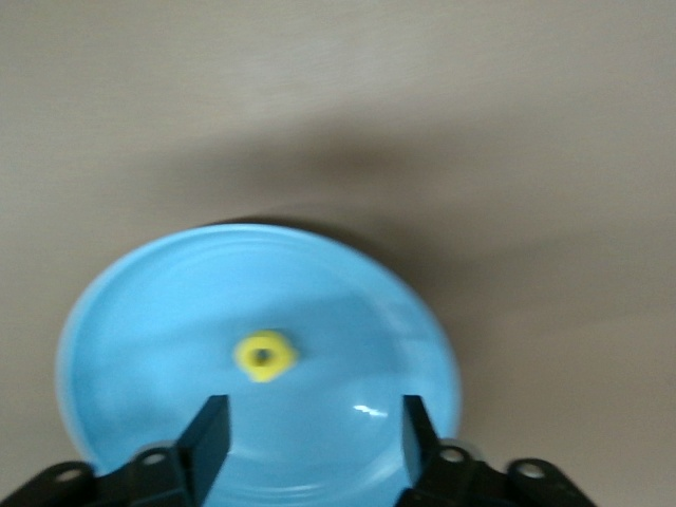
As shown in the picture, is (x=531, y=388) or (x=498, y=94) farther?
(x=531, y=388)

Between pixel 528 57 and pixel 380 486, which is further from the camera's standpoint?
pixel 380 486

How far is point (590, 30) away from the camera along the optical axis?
16.8 centimetres

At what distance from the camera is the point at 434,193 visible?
19.2 cm

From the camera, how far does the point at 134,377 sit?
216 mm

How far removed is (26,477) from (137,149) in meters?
0.222

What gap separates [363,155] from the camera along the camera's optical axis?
187 mm

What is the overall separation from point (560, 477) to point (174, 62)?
0.201m

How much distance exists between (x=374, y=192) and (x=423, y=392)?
0.348 feet

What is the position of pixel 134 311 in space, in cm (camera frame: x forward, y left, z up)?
(20.1, 10.2, -2.6)

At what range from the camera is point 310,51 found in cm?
17.2

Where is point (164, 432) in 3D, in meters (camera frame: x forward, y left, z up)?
(0.229, 0.100, -0.098)

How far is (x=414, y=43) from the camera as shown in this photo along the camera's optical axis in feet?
0.561

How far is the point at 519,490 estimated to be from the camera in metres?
0.098

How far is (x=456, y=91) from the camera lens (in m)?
0.177

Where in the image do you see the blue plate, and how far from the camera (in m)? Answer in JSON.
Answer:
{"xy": [158, 306], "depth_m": 0.202}

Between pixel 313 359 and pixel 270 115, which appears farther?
pixel 313 359

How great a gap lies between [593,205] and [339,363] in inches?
5.78
